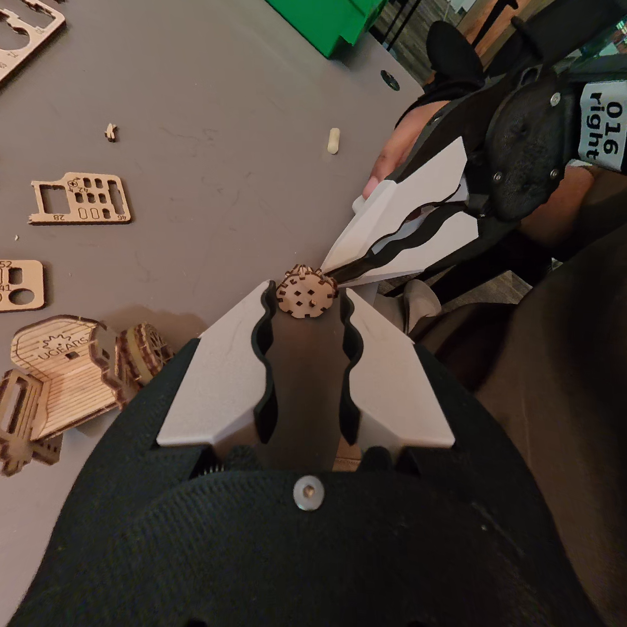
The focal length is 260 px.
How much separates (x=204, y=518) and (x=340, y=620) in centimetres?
2.6

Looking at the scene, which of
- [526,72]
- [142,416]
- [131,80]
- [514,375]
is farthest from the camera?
[514,375]

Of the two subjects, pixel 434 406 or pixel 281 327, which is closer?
pixel 434 406

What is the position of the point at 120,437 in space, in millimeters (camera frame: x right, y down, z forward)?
(-46, 30, 63)

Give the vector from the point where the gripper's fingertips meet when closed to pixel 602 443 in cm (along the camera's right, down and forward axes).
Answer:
(16.8, 9.0, 0.0)

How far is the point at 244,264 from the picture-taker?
163 millimetres

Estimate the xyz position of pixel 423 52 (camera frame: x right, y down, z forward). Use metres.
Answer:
(1.129, -2.678, 2.695)

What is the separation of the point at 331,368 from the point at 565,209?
0.320 m

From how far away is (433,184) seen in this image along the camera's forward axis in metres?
0.147

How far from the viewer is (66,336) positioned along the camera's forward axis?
0.093 meters

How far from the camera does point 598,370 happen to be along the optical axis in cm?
17.1

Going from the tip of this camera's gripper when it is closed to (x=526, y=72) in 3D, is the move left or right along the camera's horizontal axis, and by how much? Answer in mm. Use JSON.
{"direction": "right", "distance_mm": 112}

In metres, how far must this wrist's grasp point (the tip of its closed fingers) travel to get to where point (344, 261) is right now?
0.026

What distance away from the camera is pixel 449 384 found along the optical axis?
78mm

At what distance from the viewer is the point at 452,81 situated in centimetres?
18.1

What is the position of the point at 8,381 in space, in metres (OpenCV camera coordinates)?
(-0.099, 0.022, 0.085)

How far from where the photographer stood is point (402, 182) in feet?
0.466

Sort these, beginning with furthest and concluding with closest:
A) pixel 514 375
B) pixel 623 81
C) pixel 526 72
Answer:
pixel 514 375, pixel 526 72, pixel 623 81

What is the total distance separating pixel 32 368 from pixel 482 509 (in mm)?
140

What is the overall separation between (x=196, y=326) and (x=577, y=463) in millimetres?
231

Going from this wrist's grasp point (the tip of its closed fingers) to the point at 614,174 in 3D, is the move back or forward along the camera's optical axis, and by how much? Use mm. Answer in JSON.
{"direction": "forward", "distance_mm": 108}

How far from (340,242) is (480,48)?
2.656 m

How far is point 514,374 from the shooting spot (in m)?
0.197

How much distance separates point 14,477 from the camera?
0.300 ft

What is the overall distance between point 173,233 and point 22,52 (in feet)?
0.381

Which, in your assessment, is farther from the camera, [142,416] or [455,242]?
[455,242]

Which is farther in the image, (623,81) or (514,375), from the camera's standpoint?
(514,375)
